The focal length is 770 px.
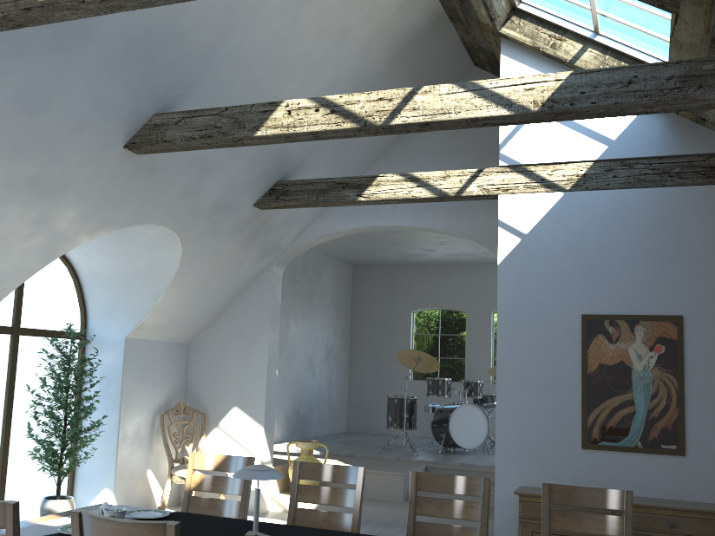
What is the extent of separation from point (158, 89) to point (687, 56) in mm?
3512

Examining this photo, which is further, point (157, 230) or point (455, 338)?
point (455, 338)

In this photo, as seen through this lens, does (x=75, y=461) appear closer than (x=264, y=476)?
No

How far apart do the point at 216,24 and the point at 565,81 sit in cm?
234

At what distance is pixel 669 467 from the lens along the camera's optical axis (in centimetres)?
578

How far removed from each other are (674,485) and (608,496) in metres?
1.99

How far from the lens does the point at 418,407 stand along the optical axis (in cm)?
1307

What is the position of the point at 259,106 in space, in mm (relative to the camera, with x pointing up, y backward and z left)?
(1086, -5158, 662)

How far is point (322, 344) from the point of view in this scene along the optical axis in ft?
41.0

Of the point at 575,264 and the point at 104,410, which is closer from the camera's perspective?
the point at 575,264

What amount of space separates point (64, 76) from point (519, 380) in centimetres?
405

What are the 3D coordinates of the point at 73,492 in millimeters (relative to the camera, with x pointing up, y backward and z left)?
(-2267, -7715, 2873)

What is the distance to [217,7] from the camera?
5.06m

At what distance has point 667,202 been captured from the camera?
6.04 metres

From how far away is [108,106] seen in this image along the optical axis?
511 cm

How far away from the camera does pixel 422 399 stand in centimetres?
1306

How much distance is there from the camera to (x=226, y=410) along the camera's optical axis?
337 inches

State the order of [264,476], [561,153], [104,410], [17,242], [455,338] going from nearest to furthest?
[264,476] < [17,242] < [561,153] < [104,410] < [455,338]

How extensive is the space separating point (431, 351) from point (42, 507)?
7604mm

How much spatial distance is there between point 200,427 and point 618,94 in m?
6.05

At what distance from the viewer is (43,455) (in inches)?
266

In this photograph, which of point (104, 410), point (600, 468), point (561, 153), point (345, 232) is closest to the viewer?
point (600, 468)

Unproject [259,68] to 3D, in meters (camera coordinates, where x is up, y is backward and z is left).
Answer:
(1.51, -5.82, 0.75)
